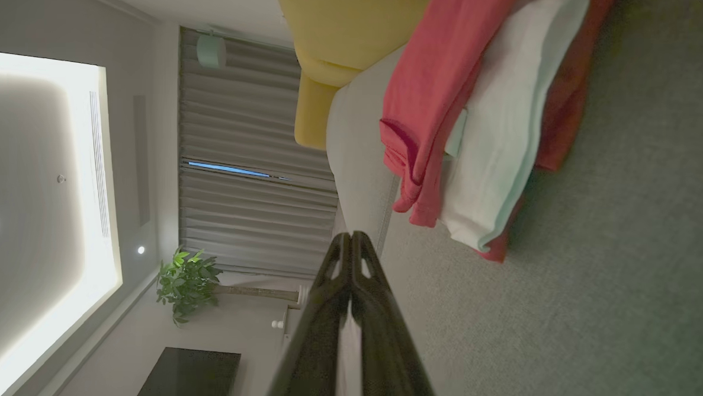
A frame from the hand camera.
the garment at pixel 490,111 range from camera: 15.3 centimetres
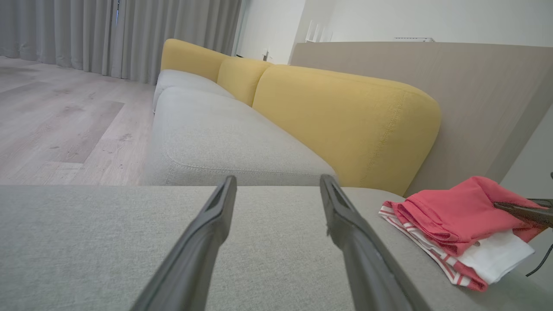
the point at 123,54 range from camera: 273.3 centimetres
